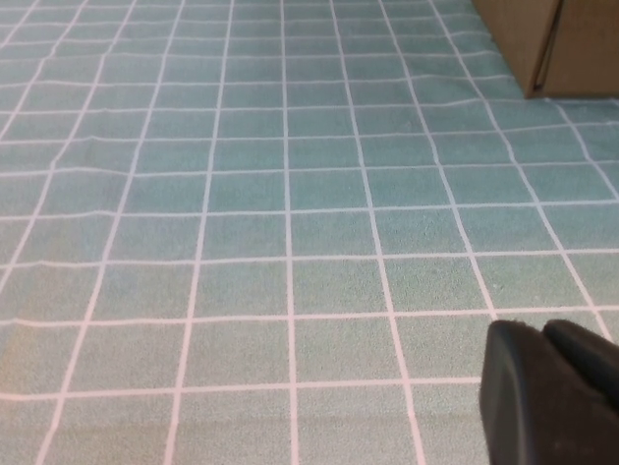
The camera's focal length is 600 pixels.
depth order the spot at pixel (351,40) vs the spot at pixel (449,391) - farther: The spot at pixel (351,40)
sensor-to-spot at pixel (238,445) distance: 230 mm
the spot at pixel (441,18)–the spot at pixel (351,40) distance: 93 mm
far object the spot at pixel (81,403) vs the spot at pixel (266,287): The spot at pixel (266,287)
